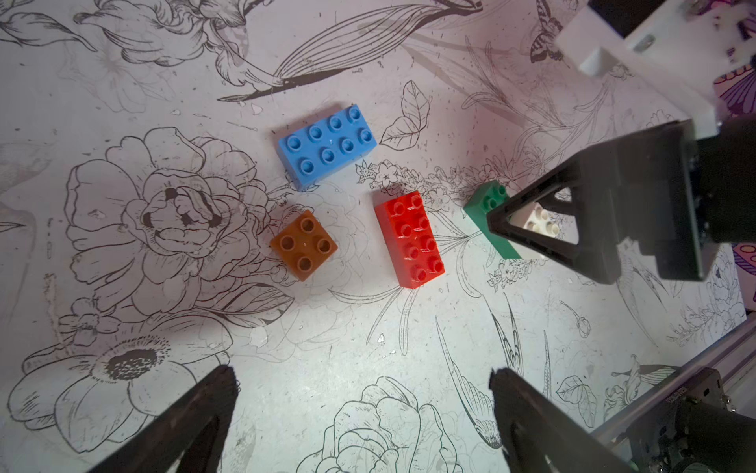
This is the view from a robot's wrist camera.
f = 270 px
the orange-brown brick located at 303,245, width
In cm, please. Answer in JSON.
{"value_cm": 3.2}

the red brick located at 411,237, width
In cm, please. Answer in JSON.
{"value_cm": 3.7}

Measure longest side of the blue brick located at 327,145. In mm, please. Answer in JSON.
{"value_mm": 66}

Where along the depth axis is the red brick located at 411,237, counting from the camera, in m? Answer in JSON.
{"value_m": 0.199}

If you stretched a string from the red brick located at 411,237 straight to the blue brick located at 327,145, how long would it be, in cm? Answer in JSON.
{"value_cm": 8.6}

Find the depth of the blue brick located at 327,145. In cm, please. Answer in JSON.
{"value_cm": 18.1}

